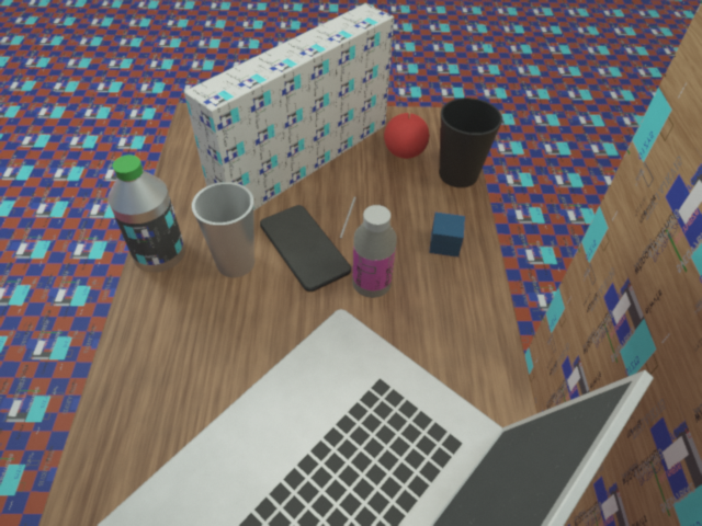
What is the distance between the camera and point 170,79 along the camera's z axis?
267.9cm

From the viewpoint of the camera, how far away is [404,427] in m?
0.593

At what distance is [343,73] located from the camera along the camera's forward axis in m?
0.785

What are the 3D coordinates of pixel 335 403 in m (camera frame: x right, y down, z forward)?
(-0.017, 0.151, 0.609)

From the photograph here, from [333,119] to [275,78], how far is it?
150mm

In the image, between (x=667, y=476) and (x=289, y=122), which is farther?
(x=667, y=476)

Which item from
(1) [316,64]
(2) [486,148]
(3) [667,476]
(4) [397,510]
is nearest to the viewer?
(4) [397,510]

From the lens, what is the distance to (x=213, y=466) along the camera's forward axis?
0.564 meters

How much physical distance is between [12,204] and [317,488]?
205.7 cm

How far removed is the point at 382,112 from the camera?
91.0 centimetres

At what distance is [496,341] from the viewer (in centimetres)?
67.7

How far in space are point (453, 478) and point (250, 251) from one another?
13.92 inches

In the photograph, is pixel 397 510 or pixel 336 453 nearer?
pixel 397 510

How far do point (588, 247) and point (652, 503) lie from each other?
515 millimetres

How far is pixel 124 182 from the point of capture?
64.2 cm

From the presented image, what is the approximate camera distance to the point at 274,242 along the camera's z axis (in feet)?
2.492

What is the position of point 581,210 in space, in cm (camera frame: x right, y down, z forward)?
(88.3, -19.9, 216.9)
